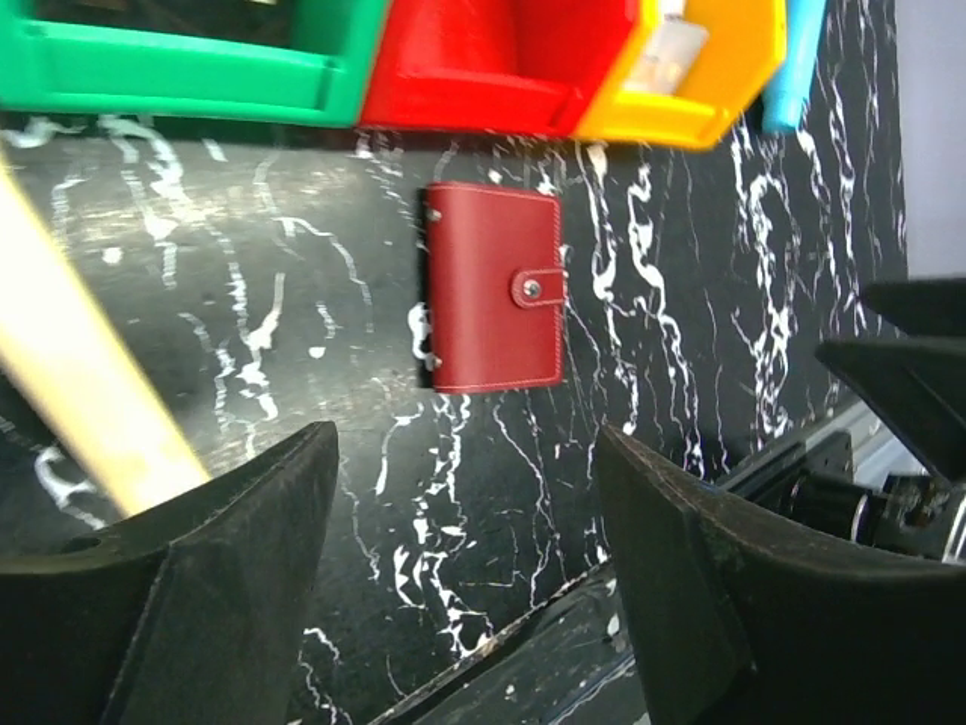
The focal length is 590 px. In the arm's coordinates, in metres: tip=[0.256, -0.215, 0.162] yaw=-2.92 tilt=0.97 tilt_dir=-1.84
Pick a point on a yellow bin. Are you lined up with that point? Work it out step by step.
Yellow bin: at (743, 53)
Where the gripper would land if it went straight down: (283, 389)
Error right in the image ~ 0.242 m
Error up in the image ~ 0.188 m
Image right, in the arm's axes = (cos(yaw), sin(yaw)) = (cos(-2.92), sin(-2.92)) = (-0.976, -0.220)
Image up, in the arm's axes = (-sin(yaw), cos(yaw)) = (0.220, -0.976)
Move = error right * image right + error up * image up = 0.242 * (-0.976, -0.220) + 0.188 * (0.220, -0.976) = (-0.195, -0.237) m
New position = tip + move = (0.256, -0.215) + (-0.195, -0.237) = (0.061, -0.452) m
Length of the move = sqrt((-0.195)**2 + (-0.237)**2) = 0.307 m
Lined up (within 0.02 m)? 0.307 >= 0.02, so no
